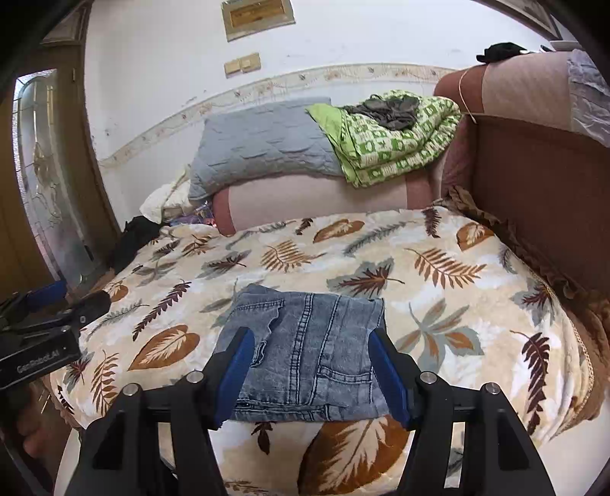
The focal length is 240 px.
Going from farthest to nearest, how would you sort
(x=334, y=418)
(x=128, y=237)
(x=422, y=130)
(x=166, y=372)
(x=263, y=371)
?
(x=128, y=237), (x=422, y=130), (x=166, y=372), (x=263, y=371), (x=334, y=418)

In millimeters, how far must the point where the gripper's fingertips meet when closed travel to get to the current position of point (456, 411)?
88

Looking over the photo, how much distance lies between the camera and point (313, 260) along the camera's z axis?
0.553 meters

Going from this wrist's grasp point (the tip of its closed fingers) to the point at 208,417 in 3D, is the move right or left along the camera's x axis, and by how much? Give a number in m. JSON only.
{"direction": "left", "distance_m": 0.034}

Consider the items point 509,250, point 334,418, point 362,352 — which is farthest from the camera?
point 509,250

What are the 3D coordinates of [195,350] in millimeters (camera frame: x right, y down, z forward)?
(-202, 144, 366)

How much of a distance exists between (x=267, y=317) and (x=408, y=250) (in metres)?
0.349

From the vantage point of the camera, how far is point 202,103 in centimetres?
83.3

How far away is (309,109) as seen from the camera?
0.724 m

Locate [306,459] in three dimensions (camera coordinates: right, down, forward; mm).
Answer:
(-3, 218, 204)

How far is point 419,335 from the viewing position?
0.314m

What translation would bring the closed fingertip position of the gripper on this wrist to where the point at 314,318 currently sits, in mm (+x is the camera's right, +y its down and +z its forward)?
(7, 31, 191)

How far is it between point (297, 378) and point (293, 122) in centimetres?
80.3

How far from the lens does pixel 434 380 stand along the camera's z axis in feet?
0.225

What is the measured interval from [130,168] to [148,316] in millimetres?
1134

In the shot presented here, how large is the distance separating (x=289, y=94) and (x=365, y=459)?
116.5cm

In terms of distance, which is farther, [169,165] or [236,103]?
[169,165]

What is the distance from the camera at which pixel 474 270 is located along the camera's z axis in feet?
1.327

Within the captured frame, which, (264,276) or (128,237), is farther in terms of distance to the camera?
(128,237)

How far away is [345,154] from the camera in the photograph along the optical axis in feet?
2.078

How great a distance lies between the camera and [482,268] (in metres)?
0.404

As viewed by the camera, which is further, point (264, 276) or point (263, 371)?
point (264, 276)

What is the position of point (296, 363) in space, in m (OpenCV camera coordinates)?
(-0.015, 0.114, 0.268)

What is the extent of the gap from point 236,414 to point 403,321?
27.9cm

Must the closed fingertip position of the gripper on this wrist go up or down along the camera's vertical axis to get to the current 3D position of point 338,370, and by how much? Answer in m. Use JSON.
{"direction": "down", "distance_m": 0.084}

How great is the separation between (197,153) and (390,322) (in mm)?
910

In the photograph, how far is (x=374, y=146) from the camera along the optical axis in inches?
22.83
